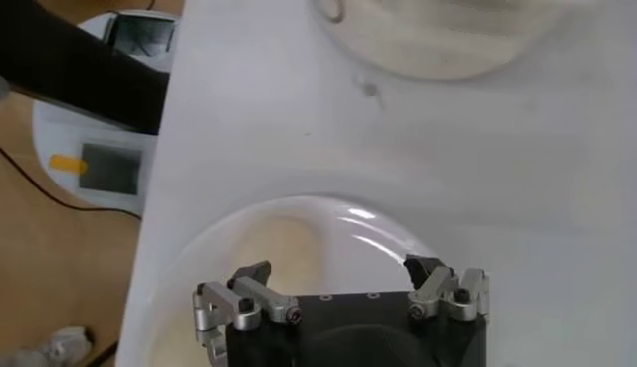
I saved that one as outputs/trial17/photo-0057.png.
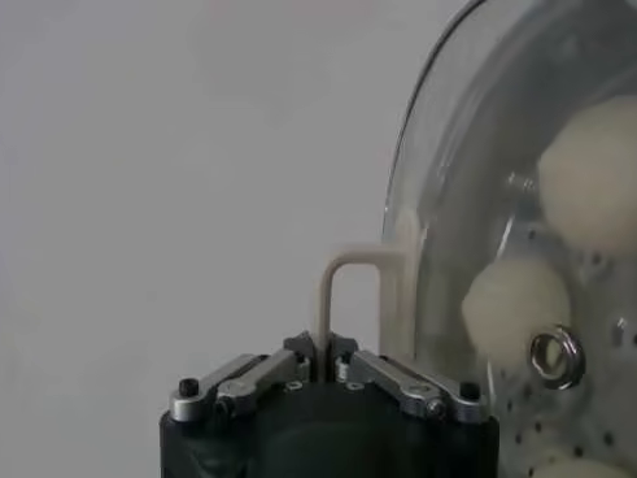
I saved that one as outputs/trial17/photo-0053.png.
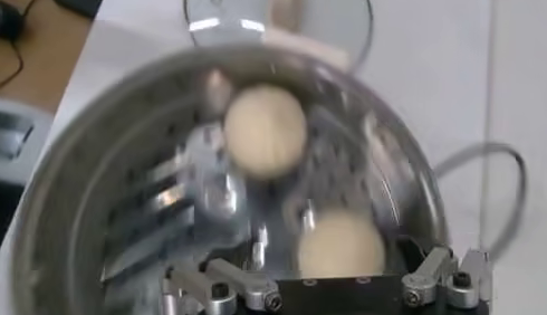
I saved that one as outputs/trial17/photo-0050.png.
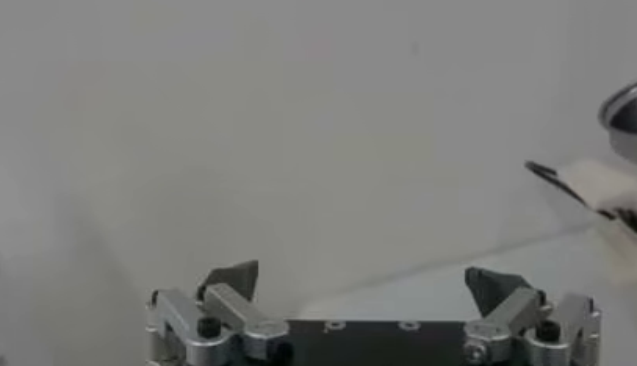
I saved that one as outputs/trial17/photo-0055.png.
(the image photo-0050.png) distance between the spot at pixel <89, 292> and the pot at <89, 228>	4.8 centimeters
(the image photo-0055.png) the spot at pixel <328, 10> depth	61.8 centimeters
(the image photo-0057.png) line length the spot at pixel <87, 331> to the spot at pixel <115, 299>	13.8 centimeters
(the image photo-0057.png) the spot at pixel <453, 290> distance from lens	16.3 centimeters
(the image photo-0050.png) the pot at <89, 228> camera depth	30.3 centimeters
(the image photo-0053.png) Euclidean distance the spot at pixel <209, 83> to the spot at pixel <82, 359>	34.7 centimeters
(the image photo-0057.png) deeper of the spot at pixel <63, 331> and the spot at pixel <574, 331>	the spot at pixel <63, 331>
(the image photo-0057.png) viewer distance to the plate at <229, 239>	32.9 centimeters
